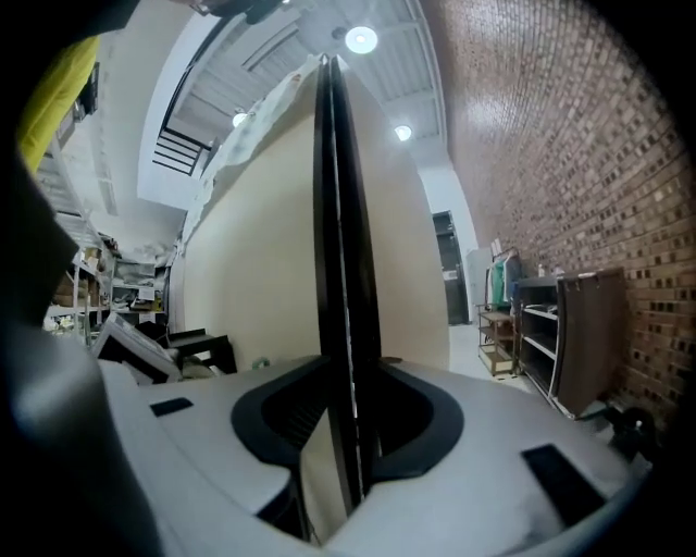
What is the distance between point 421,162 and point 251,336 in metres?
6.044

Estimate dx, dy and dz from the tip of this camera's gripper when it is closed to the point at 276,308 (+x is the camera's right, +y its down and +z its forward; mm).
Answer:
(-81, -12, 84)

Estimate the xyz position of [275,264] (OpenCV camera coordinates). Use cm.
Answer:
(-9.2, -1.3, 19.8)

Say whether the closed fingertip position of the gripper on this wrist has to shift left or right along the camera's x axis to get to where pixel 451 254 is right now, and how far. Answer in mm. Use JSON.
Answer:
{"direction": "right", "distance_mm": 2699}

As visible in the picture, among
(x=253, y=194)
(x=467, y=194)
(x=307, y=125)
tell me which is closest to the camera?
(x=307, y=125)

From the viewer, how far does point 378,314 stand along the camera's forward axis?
16.9 centimetres

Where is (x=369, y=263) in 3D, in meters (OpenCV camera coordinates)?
(0.022, -0.012, 0.170)

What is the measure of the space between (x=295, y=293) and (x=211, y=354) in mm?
356

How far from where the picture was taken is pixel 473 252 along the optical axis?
317.1 cm

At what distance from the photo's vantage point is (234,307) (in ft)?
0.827

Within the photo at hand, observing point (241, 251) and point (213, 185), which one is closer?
point (241, 251)

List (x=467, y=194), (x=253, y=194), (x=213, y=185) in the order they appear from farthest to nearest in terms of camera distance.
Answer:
1. (x=467, y=194)
2. (x=213, y=185)
3. (x=253, y=194)

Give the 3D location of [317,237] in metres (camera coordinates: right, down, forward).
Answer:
(-0.032, -0.039, 0.166)

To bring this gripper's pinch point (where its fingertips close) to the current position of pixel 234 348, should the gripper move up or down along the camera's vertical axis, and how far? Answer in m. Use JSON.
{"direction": "down", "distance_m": 0.082}

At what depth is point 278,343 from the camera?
186 mm

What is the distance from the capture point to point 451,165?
12.640 ft

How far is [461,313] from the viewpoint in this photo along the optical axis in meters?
3.552

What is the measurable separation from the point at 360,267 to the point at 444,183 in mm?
5421

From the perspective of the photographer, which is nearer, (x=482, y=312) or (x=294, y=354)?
(x=294, y=354)

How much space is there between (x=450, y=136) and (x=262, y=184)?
220.30 inches

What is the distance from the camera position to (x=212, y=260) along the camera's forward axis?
340 mm

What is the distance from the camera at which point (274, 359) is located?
7.43 inches

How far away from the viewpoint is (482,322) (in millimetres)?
1916

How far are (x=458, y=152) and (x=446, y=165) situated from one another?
30.69 inches

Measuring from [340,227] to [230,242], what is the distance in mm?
257

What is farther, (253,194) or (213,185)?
(213,185)

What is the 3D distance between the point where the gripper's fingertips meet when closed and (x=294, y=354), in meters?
0.093
